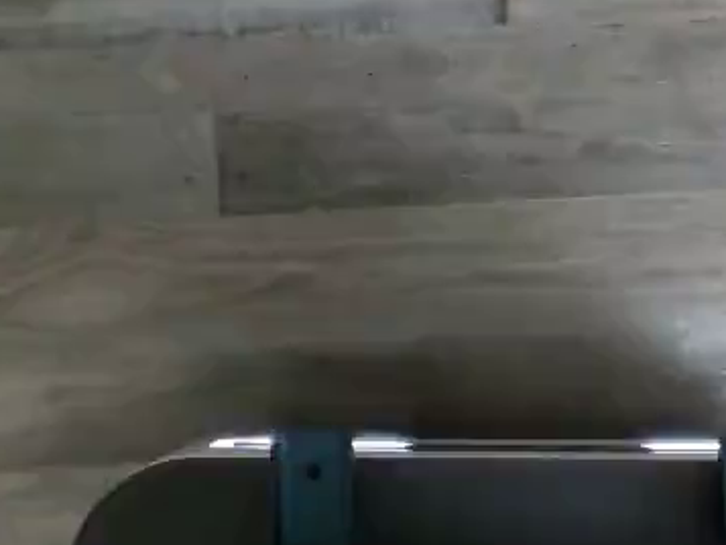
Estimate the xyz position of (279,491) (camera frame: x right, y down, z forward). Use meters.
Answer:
(-0.044, 0.116, 0.657)

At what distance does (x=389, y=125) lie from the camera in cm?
99.0

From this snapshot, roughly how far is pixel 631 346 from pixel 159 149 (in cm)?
41.3

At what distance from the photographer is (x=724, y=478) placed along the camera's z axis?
643mm

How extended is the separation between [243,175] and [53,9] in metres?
0.205

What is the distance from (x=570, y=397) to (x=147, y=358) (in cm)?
34.3

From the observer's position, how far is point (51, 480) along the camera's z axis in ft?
3.326

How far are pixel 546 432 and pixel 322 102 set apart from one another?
1.054ft

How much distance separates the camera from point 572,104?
38.40 inches

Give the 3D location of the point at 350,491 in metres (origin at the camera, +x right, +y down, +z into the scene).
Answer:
(-0.006, 0.116, 0.653)

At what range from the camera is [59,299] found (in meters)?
1.016

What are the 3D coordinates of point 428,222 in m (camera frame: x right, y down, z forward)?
(0.052, -0.040, 0.985)

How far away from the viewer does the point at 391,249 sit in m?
0.988

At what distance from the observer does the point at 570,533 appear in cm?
66.4

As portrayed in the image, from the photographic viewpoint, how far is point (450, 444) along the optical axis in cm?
69.8

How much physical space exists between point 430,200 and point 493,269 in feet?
0.248

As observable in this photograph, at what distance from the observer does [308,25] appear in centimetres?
99.8

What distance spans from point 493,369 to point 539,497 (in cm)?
31.7
